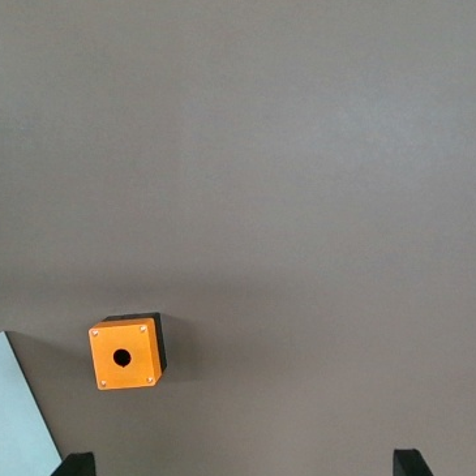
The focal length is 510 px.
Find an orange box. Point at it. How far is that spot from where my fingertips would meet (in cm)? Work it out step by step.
Where the fingertips would meet: pixel (244, 459), depth ≈ 16.4 cm
Orange box: pixel (125, 342), depth ≈ 60.1 cm
Forward = object depth - fingertip depth = 60.1 - 16.4 = 43.7 cm
Right of the fingertips ≈ -17.1 cm
Down from the fingertips ≈ 1.9 cm
Total distance = sqrt(forward^2 + right^2 + down^2) = sqrt(43.7^2 + (-17.1)^2 + 1.9^2) = 47.0 cm
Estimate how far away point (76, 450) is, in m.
0.695
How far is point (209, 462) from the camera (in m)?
0.693
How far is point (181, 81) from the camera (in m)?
0.608
